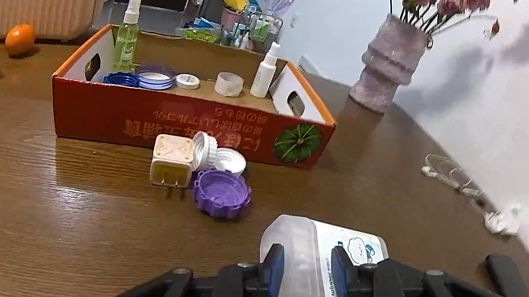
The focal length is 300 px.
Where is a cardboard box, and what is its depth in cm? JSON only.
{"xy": [287, 127], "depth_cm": 33.0}
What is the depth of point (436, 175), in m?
0.567
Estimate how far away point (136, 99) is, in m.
0.247
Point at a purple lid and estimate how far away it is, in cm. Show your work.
Pixel: (221, 194)
Edges: (193, 189), (250, 199)
Apparent size = sqrt((250 - 193)^2 + (199 - 189)^2) = 58 px
Real size: about 5.2 cm
Distance from the camera = focal length * real size / apparent size = 300 * 5.2 / 58 = 26.9 cm
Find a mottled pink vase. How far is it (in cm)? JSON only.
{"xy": [390, 58], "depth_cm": 63.5}
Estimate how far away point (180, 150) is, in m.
0.261
